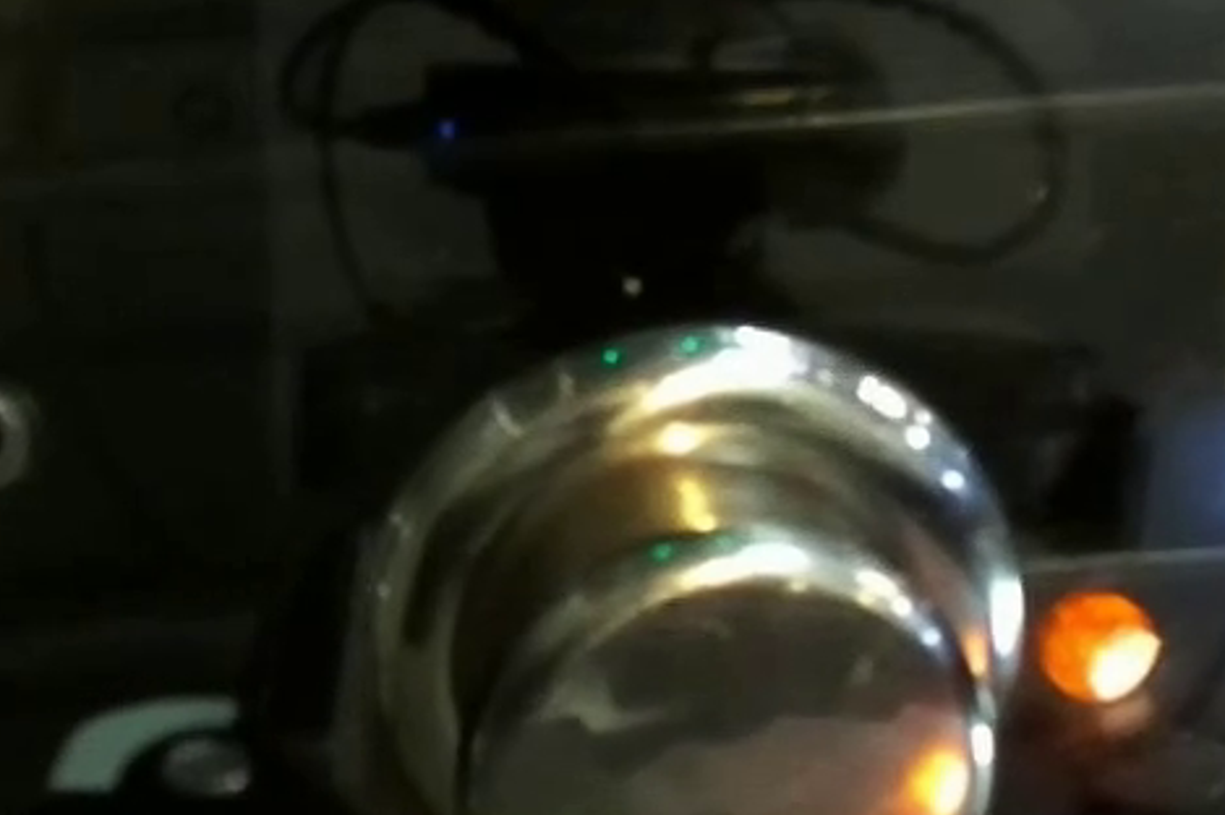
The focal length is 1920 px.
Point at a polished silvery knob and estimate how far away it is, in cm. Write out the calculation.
Location: (693, 591)
Edges: (425, 464), (987, 807)
Size in the image = √((987 - 425)² + (807 - 464)²) = 658 px
Real size ≈ 5.6 cm
Depth = focal length × real size / size in the image = 1920 × 5.6 / 658 = 16.3 cm
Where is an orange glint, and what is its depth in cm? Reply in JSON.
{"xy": [1098, 649], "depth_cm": 21.0}
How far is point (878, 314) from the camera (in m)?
0.197
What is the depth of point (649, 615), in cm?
14.9
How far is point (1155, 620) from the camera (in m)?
0.209
